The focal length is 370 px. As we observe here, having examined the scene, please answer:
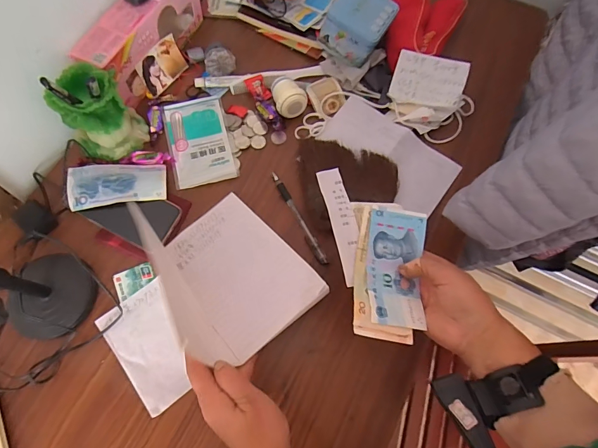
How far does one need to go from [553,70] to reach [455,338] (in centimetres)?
47.4

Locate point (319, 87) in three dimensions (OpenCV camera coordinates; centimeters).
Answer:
(3.2, -22.0, 59.6)

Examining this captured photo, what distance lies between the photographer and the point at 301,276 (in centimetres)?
46.0

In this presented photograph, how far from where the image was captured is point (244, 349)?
42.6 centimetres

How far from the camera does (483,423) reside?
1.151 ft

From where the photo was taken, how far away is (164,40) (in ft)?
1.861

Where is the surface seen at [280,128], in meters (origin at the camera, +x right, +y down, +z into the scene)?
(-0.031, -0.151, 0.575)

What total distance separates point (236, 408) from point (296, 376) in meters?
0.139

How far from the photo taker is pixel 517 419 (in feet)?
1.083

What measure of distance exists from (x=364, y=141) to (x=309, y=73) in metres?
0.162

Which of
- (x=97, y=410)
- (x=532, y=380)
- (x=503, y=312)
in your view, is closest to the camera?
(x=532, y=380)

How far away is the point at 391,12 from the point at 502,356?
0.502 m

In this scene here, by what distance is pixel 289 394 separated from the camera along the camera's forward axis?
0.459 m

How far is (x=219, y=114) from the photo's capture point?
579 mm

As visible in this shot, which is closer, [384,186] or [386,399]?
[386,399]

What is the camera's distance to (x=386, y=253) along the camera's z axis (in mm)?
438

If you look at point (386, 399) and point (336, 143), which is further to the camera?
point (336, 143)

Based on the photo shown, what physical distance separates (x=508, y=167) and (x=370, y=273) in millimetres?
178

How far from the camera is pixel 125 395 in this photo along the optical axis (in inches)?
17.37

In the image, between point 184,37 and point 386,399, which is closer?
point 386,399

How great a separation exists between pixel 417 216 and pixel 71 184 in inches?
18.76

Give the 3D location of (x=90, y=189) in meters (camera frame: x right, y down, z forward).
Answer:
(-0.300, -0.050, 0.507)

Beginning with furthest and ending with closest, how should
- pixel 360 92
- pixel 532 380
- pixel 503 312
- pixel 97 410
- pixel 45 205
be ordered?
pixel 503 312, pixel 360 92, pixel 45 205, pixel 97 410, pixel 532 380
